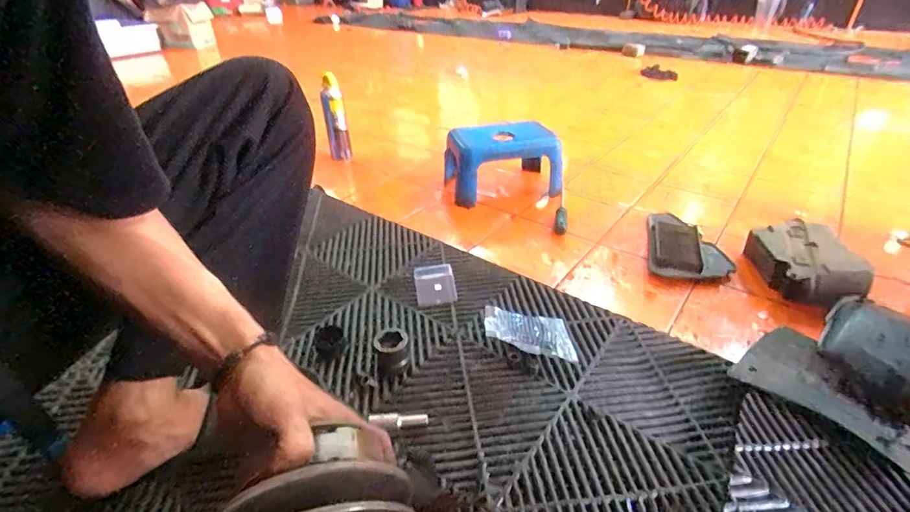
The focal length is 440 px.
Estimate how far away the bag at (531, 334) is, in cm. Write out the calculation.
Endpoints: (483, 322), (572, 342)
Physical size ≈ 14.2 cm
Apparent size = √((572 − 483)² + (342 − 322)²) = 91 px
Depth = focal length × physical size ÷ apparent size = 440 × 14.2 ÷ 91 = 68.7 cm
